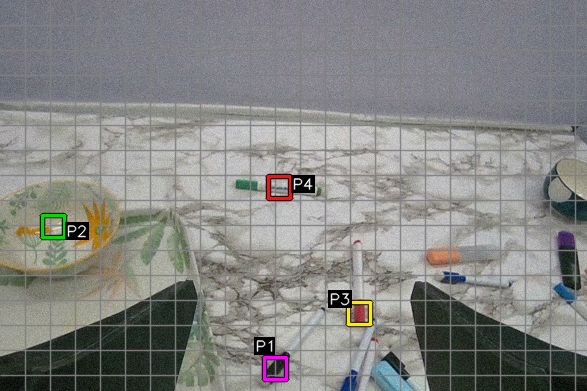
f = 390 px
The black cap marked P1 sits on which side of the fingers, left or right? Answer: left
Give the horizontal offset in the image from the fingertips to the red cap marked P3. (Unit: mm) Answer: 53 right
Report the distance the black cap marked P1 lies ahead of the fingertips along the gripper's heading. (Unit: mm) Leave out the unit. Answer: 71
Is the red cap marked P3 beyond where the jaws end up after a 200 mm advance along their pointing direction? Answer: No
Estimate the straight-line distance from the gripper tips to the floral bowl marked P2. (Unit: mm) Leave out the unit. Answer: 408
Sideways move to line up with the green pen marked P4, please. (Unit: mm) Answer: 51 left
